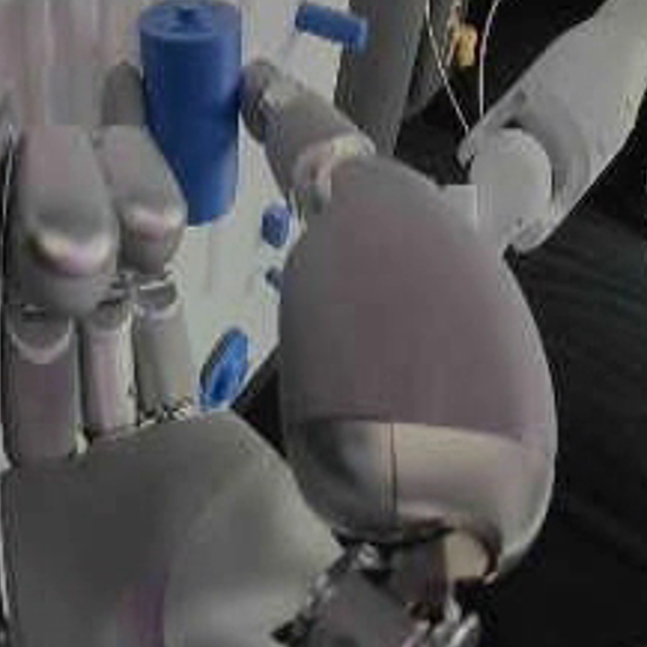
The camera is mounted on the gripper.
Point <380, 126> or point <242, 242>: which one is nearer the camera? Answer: point <242, 242>
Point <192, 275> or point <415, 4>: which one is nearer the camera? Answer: point <192, 275>
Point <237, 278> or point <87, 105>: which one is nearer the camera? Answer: point <87, 105>
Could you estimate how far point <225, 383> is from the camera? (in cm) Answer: ~32.0cm
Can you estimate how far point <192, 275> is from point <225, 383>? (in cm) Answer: ~10.8cm
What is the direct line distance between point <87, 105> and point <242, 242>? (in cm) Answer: ~16.4cm
